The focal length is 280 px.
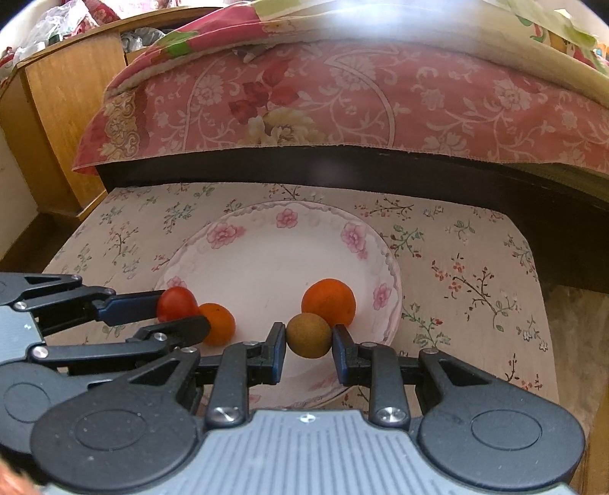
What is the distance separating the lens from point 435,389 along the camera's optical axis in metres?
0.07

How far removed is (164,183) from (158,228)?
0.10 meters

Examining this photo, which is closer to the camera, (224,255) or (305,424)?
(305,424)

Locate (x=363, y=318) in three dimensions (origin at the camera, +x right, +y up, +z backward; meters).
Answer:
(0.038, -0.037, -0.187)

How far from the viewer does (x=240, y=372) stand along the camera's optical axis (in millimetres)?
77

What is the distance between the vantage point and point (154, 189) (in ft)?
1.18

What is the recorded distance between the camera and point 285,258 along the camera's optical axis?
239mm

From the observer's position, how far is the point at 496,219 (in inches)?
9.83

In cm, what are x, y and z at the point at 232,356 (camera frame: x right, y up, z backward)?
(-2.5, -3.0, -8.8)

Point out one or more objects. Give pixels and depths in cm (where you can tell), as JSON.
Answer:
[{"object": "small orange fruit", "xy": [219, 324], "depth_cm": 18.0}, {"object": "floral cloth", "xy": [475, 266], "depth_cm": 21.7}, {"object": "brown round fruit", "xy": [308, 335], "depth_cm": 13.3}, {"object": "wooden cabinet", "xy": [68, 114]}, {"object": "tomato", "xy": [176, 303], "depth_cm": 15.9}, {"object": "pink floral quilt", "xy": [342, 102], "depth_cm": 24.5}]

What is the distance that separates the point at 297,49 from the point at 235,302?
25.5 centimetres

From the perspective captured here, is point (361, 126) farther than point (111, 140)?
No

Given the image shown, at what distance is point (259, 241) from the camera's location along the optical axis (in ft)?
0.82

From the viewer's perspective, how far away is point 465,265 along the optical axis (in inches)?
8.62

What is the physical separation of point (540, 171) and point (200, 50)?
15.64 inches

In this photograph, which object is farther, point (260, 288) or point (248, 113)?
point (248, 113)

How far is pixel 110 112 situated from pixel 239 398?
456 mm

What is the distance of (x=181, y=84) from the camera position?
0.28 m
